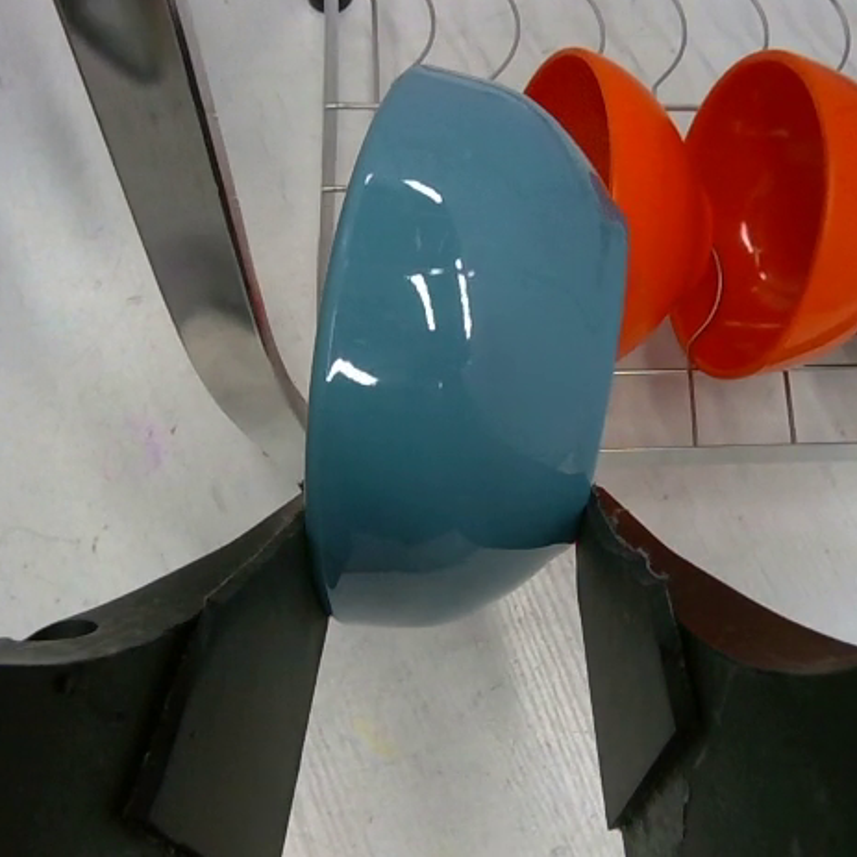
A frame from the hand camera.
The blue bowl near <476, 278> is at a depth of 10.5 cm.
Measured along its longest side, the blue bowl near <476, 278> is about 9.4 cm.
